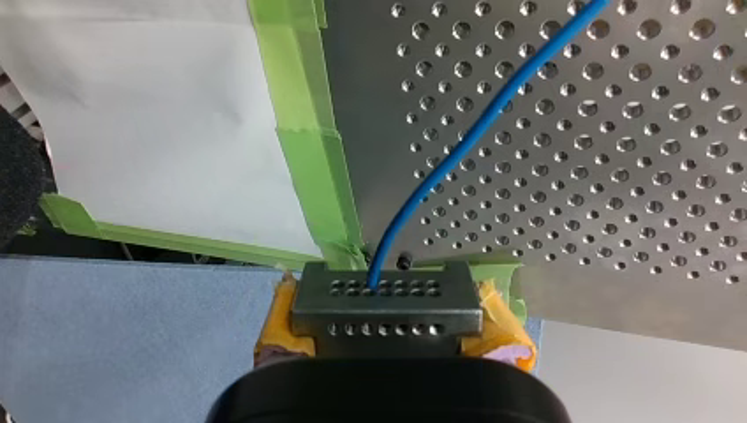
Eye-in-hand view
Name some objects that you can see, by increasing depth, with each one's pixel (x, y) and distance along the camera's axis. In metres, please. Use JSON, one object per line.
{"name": "green masking tape", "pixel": [291, 48], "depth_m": 0.293}
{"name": "white paper sheet", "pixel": [155, 115], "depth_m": 0.372}
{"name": "black foam piece", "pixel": [22, 170], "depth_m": 0.453}
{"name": "green masking tape", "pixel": [69, 215], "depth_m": 0.517}
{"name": "light blue board", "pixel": [81, 341], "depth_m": 0.546}

